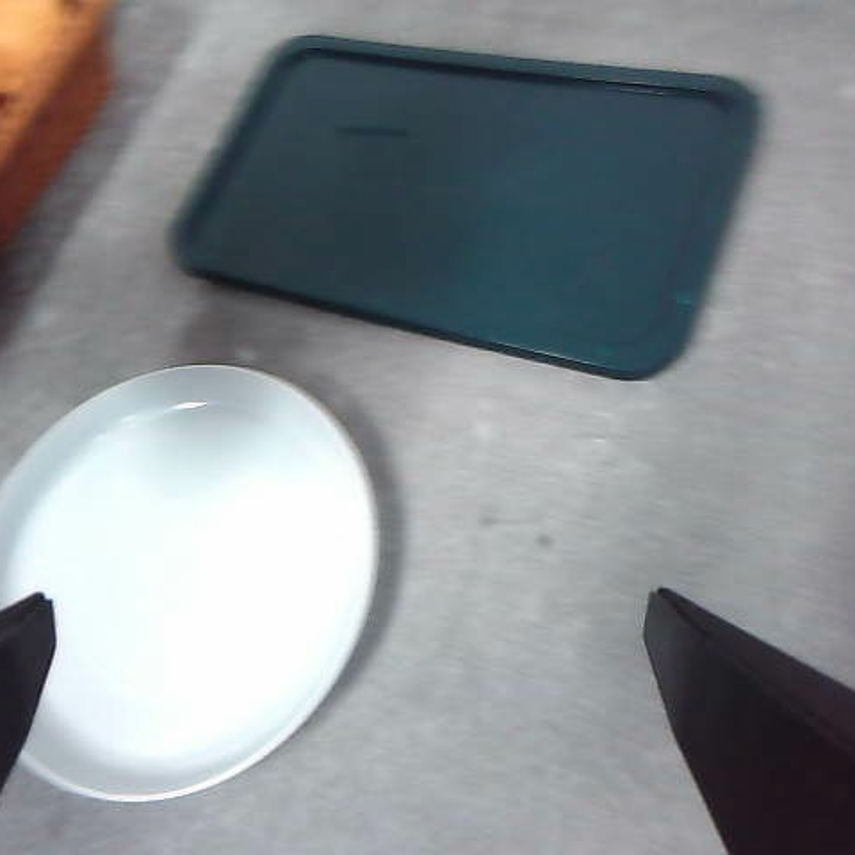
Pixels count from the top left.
how much to move the arm left or right and up or down so it lines up with the dark green tray at 519,205
(A) left by 8 centimeters; down by 3 centimeters
(B) right by 8 centimeters; up by 3 centimeters
(C) left by 8 centimeters; up by 3 centimeters
(D) right by 8 centimeters; down by 3 centimeters
B
whats the distance to the white plate at 189,517 from the gripper fingers
(A) 43 centimeters
(B) 25 centimeters
(C) 75 centimeters
B
How far must I push the gripper forward so the fingertips line up with the dark green tray at 519,205?
(A) 30 centimeters
(B) 20 centimeters
(C) 43 centimeters
(D) 62 centimeters
A
